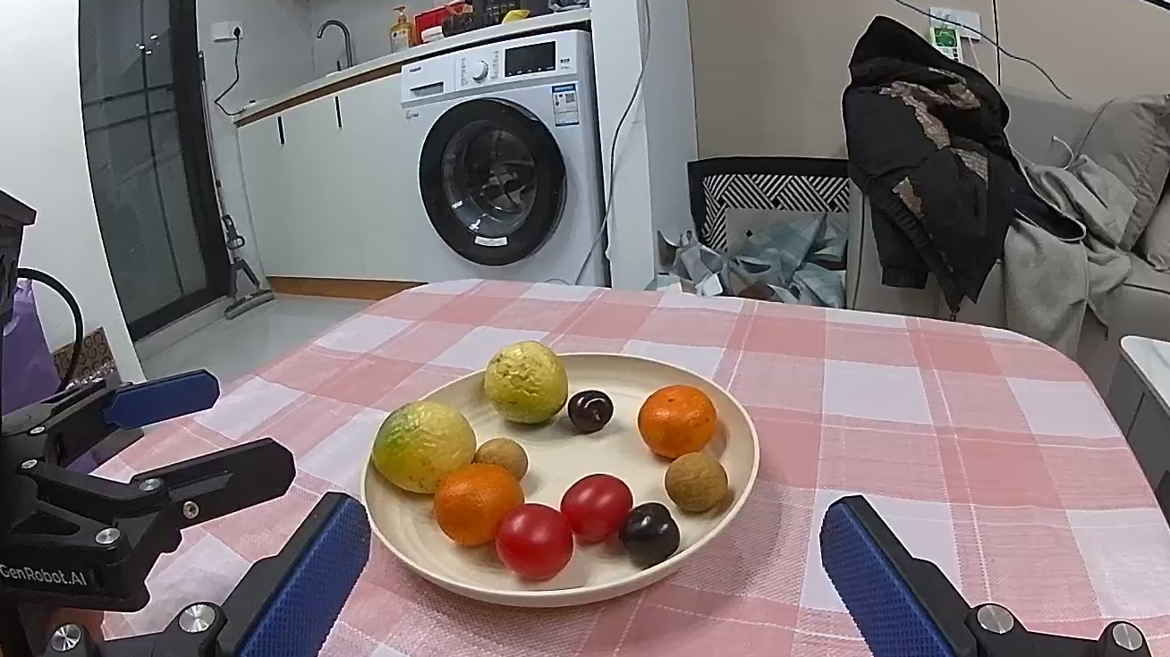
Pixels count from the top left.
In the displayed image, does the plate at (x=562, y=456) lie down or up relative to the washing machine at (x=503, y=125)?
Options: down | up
down
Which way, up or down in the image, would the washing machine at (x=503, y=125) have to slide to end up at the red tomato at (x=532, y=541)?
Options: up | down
down
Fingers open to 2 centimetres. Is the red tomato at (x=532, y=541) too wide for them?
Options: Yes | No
Yes
